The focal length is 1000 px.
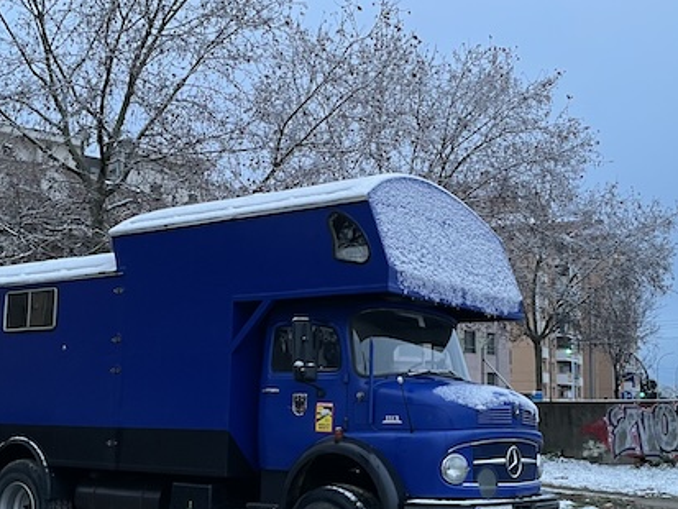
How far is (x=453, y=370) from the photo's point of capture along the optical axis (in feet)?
29.2

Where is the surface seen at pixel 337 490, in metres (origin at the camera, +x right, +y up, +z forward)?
(-0.01, -1.93, 8.12)

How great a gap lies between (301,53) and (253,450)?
11.1m

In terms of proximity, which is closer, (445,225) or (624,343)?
(445,225)

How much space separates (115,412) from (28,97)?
7018 millimetres

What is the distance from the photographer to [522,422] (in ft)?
28.2

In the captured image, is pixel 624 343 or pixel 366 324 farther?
pixel 624 343

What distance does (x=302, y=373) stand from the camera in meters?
8.53

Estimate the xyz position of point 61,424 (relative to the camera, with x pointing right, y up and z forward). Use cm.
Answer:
(-295, -181, 1061)

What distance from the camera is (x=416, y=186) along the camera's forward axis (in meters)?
8.88

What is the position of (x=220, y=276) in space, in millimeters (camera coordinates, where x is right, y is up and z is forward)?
(-1096, -207, 9301)

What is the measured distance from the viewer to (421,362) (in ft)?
28.4

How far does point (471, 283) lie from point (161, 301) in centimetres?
302

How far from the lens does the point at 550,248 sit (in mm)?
26661

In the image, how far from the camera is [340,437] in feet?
27.3

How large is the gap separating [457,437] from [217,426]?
2.36m

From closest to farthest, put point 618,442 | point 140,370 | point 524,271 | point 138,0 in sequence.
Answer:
point 140,370 → point 138,0 → point 618,442 → point 524,271

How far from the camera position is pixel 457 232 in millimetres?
9269

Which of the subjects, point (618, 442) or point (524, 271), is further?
point (524, 271)

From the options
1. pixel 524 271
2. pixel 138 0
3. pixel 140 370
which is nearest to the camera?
pixel 140 370

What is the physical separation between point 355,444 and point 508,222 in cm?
1556

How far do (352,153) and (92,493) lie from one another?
1070cm

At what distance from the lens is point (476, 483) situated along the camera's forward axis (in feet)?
26.0
